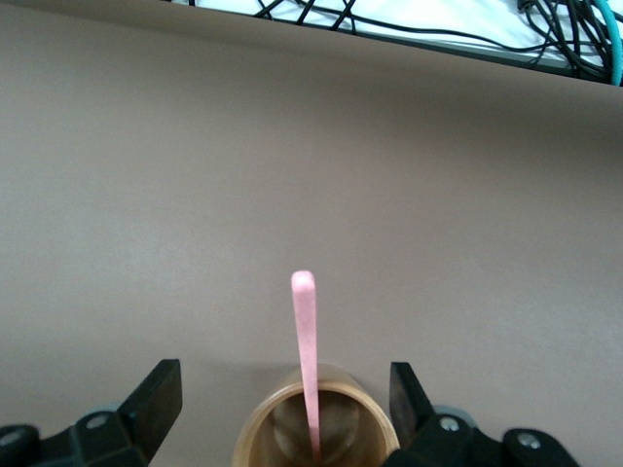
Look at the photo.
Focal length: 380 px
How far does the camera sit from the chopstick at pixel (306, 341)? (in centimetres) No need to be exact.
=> 16cm
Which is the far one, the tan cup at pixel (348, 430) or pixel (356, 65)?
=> pixel (356, 65)
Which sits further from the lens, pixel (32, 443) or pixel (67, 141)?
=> pixel (67, 141)
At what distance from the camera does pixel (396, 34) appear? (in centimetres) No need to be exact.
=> 40cm
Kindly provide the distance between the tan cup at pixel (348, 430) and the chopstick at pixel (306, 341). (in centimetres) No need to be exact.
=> 17cm
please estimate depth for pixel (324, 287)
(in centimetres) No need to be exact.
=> 33cm
